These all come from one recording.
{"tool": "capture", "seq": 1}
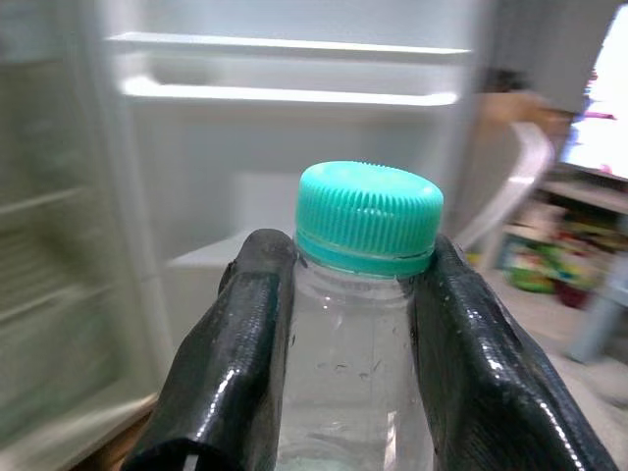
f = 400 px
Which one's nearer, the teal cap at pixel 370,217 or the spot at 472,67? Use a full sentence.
Between the teal cap at pixel 370,217 and the spot at 472,67, the one that comes first in depth is the teal cap at pixel 370,217.
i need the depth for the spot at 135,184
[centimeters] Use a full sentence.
The distance from the camera to the spot at 135,184 is 42.0 centimeters.
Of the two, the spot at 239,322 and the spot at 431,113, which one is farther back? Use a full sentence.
Between the spot at 239,322 and the spot at 431,113, the one lying at greater depth is the spot at 431,113.
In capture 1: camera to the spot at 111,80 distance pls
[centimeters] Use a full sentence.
Seen from the camera, the spot at 111,80 lies at a depth of 37.0 centimeters.
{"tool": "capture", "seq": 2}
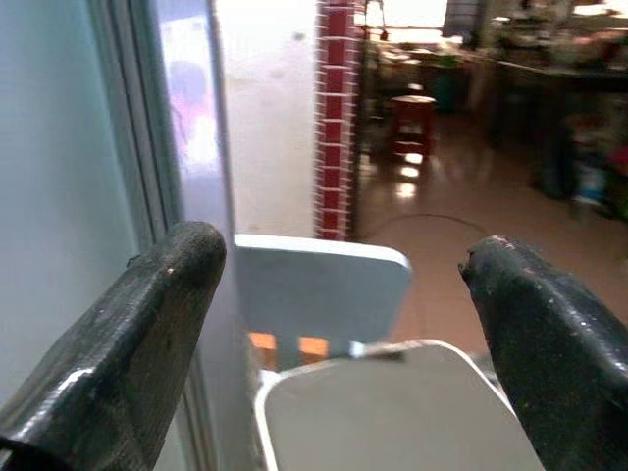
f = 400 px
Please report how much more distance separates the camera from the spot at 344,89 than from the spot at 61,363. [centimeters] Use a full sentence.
The spot at 344,89 is farther from the camera than the spot at 61,363 by 72.0 centimeters.
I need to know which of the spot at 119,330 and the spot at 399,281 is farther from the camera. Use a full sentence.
Comparing the spot at 119,330 with the spot at 399,281, the object at greater depth is the spot at 399,281.
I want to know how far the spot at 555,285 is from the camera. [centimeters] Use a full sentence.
The distance from the camera to the spot at 555,285 is 7.2 centimeters.
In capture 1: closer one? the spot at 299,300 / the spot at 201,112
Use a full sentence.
Out of the spot at 299,300 and the spot at 201,112, closest to the camera is the spot at 299,300.
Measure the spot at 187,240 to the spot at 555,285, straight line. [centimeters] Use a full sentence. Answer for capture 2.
The Euclidean distance from the spot at 187,240 to the spot at 555,285 measures 7.5 centimeters.
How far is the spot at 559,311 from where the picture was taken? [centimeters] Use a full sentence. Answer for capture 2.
The z-distance from the camera to the spot at 559,311 is 6.8 centimeters.
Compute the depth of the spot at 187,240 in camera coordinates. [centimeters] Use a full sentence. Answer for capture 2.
The estimated depth of the spot at 187,240 from the camera is 8.8 centimeters.
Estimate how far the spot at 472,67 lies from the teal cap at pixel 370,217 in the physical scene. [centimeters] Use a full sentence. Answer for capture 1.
Between the teal cap at pixel 370,217 and the spot at 472,67, the distance is 39.0 centimeters.
